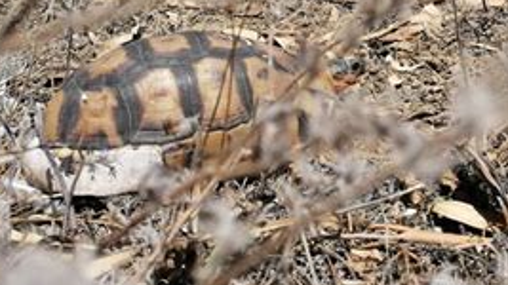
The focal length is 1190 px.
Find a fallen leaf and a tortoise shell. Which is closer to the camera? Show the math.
Fallen leaf: pixel (417, 236), depth ≈ 58.6 cm
Tortoise shell: pixel (164, 107), depth ≈ 69.5 cm
Compare the depths: 58.6 < 69.5
Answer: fallen leaf
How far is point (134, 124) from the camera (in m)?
0.690
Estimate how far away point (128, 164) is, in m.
0.661
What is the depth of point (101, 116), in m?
0.684
